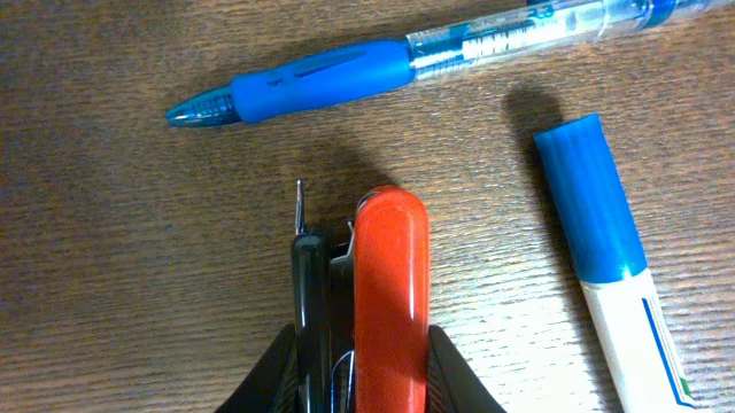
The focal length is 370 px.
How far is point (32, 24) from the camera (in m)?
0.091
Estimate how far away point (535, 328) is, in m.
0.101
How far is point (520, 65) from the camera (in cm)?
9.5
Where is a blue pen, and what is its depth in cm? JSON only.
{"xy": [353, 72], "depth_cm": 8.3}
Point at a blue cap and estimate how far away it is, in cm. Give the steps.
Pixel: (609, 256)
Opposite edges: (564, 124), (616, 280)
Size in pixels = √((616 − 564)² + (280 − 124)²) = 164 px
Physical size ≈ 3.8 cm
Depth = focal length × physical size ÷ size in pixels = 370 × 3.8 ÷ 164 = 8.6 cm
